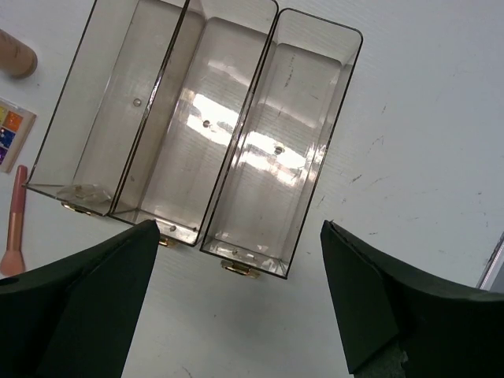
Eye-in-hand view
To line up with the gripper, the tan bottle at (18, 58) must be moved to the right in this image.
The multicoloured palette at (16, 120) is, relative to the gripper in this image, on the left.
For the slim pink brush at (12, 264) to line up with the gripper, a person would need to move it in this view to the right.
